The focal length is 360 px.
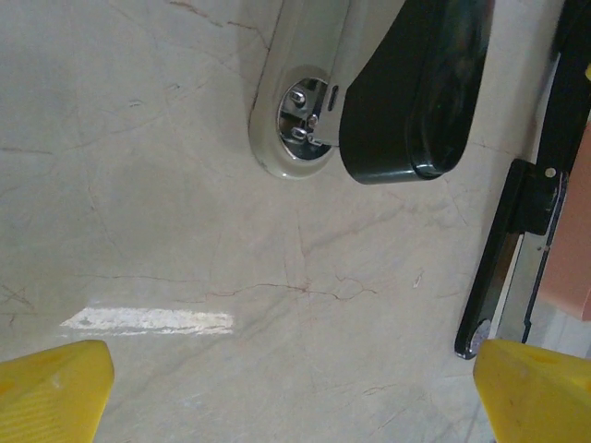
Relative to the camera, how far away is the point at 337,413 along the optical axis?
7.92 inches

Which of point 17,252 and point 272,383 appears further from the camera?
point 272,383

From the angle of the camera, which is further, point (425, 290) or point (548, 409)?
point (425, 290)

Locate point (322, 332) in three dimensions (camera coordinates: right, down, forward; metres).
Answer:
(0.016, 0.053, 0.175)

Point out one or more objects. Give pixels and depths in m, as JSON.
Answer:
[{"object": "grey-based stapler", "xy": [268, 138], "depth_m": 0.122}]

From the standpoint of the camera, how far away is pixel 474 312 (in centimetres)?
26.3

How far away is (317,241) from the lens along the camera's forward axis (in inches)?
6.16

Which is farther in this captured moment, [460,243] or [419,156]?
[460,243]

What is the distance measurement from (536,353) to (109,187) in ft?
0.379

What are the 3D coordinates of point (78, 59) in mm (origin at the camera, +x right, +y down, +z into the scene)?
(-53, -41, 90)

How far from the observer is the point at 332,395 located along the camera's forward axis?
0.194 m

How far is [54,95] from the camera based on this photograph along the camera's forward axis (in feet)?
0.292

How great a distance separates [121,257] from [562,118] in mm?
272

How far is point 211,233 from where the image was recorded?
125mm

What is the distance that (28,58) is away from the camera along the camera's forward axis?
84 mm

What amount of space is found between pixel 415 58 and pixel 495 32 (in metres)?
0.155

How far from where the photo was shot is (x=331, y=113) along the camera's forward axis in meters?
0.113
